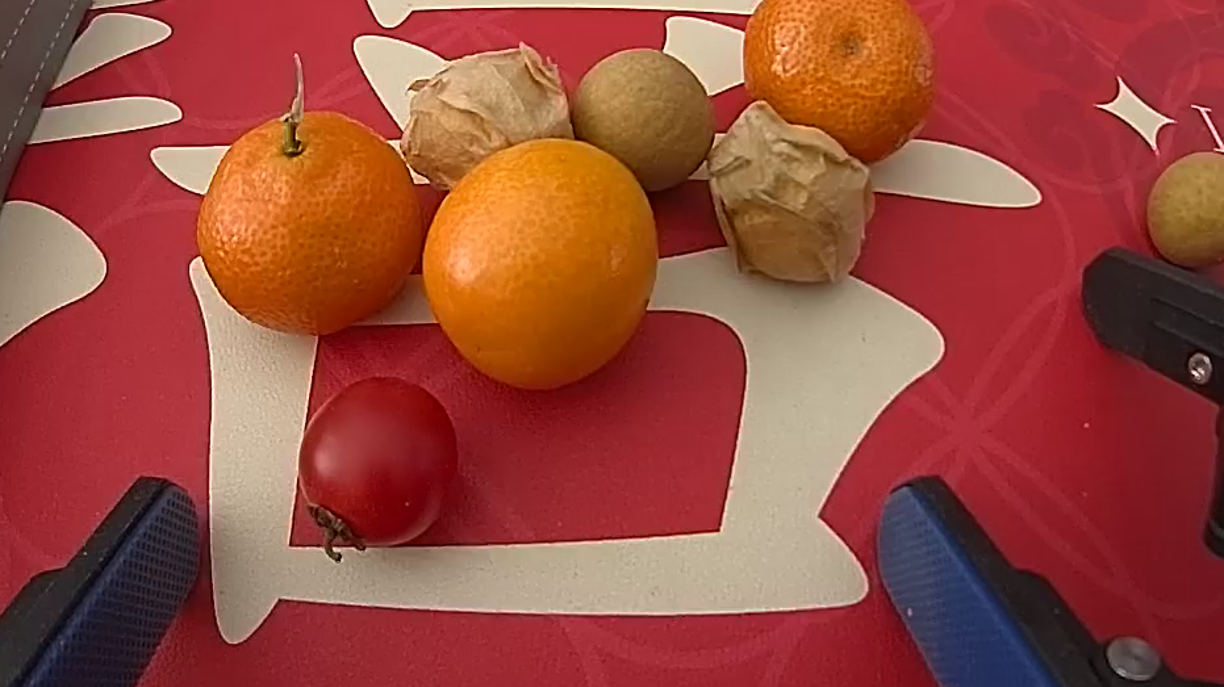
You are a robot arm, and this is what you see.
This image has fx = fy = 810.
Question: Suppose someone rolled the tangerine at x=840, y=66 directly at the cherry tomato at x=376, y=463. Would it head toward the left or right of the photo?
Answer: Left

Question: If the brown round fruit at x=643, y=121 is pushed straight away from the cherry tomato at x=376, y=463, which way does the brown round fruit at x=643, y=121 slide in the image, right or left?
Answer: Right

Question: Sweeping your eyes left to right across the picture, which one do you see second, the brown round fruit at x=643, y=121 or the tangerine at x=840, y=66?
Answer: The tangerine

